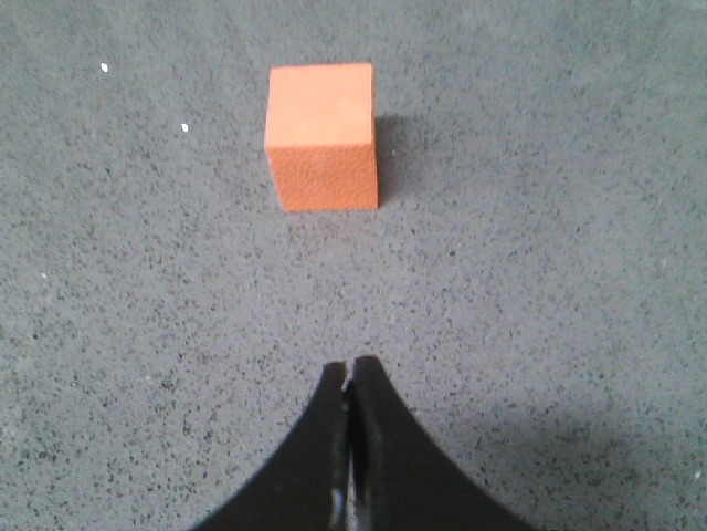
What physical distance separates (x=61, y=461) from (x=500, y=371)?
218 millimetres

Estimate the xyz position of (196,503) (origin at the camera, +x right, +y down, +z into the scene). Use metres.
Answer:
(-0.070, 0.114, 0.249)

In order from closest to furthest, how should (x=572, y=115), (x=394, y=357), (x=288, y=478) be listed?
(x=288, y=478), (x=394, y=357), (x=572, y=115)

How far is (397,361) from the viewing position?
280 mm

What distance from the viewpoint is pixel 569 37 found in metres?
0.406

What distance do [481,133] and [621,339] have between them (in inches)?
6.13

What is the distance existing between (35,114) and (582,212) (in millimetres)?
377

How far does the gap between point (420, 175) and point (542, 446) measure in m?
0.172

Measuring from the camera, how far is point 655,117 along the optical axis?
35.8cm

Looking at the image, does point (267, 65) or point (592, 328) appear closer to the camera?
point (592, 328)

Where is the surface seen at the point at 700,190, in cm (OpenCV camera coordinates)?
(20.8, -3.7, 32.6)

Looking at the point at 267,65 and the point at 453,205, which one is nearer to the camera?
the point at 453,205

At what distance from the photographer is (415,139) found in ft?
1.184

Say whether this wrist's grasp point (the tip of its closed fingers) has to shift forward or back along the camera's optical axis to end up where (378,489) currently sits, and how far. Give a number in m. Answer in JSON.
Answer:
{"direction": "back", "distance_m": 0.047}

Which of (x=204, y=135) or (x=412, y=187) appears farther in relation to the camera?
(x=204, y=135)

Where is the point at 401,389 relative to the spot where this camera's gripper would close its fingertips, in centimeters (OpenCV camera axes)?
(2.3, 3.6, 15.5)

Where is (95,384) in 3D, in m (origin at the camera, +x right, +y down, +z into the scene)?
(-0.131, 0.068, 0.282)

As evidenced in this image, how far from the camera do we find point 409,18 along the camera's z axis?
0.430 m

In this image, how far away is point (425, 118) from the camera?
1.215ft

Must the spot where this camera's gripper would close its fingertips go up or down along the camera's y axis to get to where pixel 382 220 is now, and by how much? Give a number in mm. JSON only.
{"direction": "up", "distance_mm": 51}

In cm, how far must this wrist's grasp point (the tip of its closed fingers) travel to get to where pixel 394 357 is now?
16.7

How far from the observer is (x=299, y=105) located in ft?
0.982

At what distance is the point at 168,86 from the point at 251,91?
0.205 feet

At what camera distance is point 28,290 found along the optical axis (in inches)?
12.39

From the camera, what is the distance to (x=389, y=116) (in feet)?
1.226

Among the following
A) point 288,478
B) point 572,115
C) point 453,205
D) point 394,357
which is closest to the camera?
point 288,478

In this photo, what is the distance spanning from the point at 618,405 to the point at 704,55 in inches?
10.80
